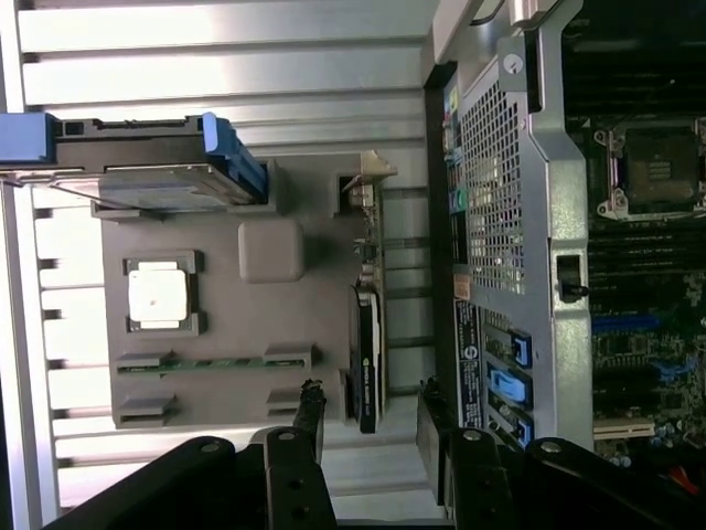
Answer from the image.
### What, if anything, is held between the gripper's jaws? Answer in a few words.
Nothing

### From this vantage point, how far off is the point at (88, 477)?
The distance between the lens and the point at (88, 477) is 34.7cm.

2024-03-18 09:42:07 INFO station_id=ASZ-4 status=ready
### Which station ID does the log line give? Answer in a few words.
ASZ-4

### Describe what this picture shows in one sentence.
A black gripper hovers over a grey tray holding computer parts on a ridged metal surface, with an open computer case to the right.

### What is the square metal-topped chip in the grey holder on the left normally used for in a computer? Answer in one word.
Processing

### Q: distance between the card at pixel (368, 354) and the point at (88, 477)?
The straight-line distance between the card at pixel (368, 354) and the point at (88, 477) is 26.4cm.

